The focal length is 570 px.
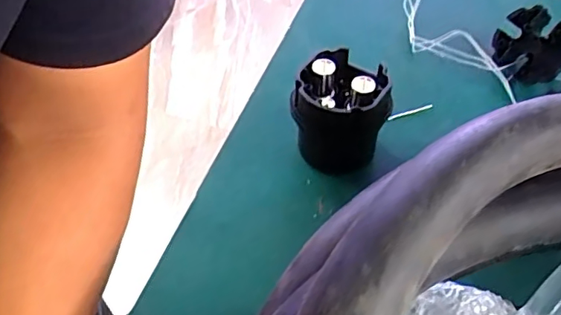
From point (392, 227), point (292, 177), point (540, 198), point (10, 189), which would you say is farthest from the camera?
point (292, 177)

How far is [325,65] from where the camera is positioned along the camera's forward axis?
422 millimetres

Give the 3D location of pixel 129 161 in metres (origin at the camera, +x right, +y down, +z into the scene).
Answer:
(-0.080, 0.002, 0.300)

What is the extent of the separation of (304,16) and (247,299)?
0.320 meters

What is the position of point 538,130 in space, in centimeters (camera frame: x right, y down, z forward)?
(12.5, -1.3, 27.5)

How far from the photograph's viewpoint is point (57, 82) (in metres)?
0.270

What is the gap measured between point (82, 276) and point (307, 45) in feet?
1.170

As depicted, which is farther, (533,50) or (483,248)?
(533,50)

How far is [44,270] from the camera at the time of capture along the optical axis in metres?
0.263

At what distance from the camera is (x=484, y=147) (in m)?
0.271

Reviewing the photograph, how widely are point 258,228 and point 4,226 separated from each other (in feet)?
0.664

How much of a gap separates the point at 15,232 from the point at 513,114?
0.250 metres

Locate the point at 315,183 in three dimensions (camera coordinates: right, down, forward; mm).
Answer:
(28, 21, 447)

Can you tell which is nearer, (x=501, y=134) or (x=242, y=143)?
(x=501, y=134)

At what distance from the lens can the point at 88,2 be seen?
24.5 centimetres

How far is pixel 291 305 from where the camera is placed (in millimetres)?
265

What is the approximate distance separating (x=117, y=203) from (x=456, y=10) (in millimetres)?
433

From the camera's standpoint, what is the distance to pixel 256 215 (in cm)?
43.7

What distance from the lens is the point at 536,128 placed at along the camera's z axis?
27.7 cm

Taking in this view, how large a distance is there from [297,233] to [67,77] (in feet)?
0.707

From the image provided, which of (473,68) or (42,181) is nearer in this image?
(42,181)

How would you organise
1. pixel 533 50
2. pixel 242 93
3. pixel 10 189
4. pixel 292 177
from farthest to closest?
pixel 242 93 → pixel 533 50 → pixel 292 177 → pixel 10 189

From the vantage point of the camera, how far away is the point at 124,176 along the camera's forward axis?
297mm
